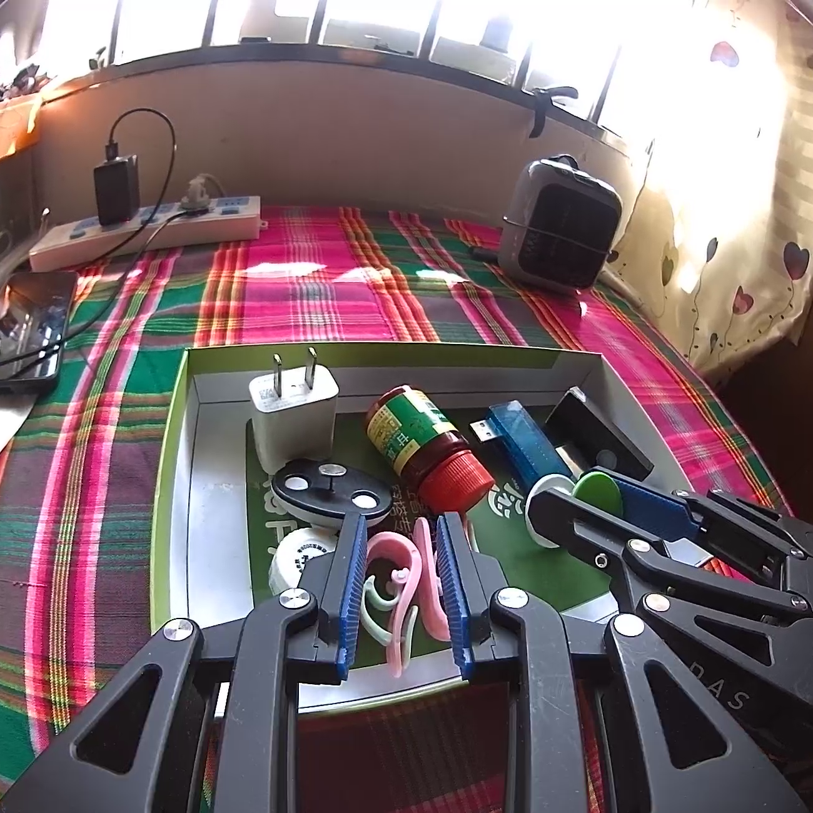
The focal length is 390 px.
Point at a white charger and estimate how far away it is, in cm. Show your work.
Position in the image: (292, 402)
Endpoints: (252, 418), (336, 401)
Size in the image = sqrt((336 - 252)**2 + (418 - 401)**2) = 86 px
True size ~ 3.2 cm
Distance from the camera = focal length * true size / size in the image = 390 * 3.2 / 86 = 14.5 cm
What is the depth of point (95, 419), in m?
0.153
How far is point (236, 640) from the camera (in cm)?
6.7
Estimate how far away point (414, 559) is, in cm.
12.6
